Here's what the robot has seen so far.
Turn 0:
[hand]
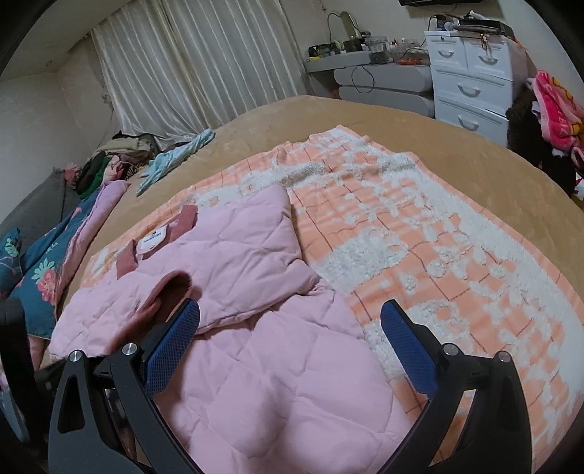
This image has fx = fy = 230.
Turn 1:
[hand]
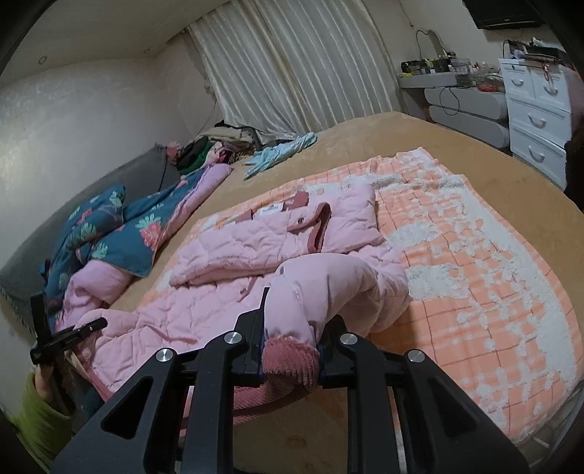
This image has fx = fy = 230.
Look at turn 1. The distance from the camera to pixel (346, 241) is 14.8 inches.
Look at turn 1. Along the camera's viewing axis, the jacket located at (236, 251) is 17.8 inches out.
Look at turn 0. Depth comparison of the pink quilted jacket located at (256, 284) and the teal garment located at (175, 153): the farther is the teal garment.
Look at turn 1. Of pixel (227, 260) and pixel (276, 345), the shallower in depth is pixel (276, 345).
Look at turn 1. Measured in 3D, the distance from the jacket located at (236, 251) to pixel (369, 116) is 61.8 inches.
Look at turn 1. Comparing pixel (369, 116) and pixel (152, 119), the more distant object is pixel (152, 119).
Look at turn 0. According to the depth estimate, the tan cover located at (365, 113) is 24.6 inches from the camera.
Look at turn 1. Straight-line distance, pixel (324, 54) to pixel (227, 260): 109.4 inches.
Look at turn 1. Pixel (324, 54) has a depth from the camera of 77.6 inches.
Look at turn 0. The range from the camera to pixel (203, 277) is 9.9 inches.
